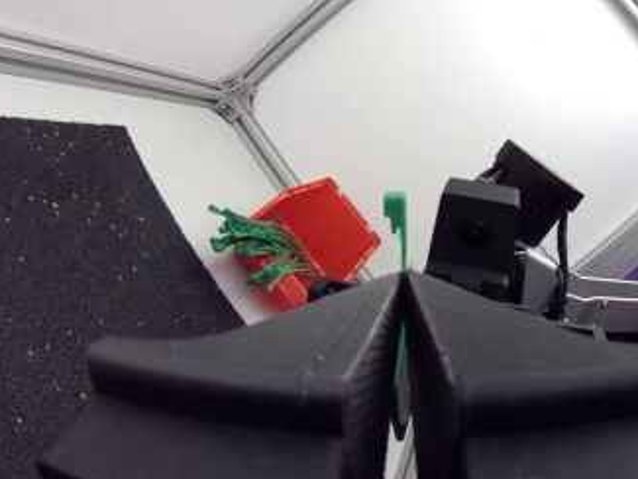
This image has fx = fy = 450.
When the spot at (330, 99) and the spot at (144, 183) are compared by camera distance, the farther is the spot at (330, 99).
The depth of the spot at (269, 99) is 89.5 centimeters.
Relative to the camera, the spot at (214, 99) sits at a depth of 84.6 centimeters.
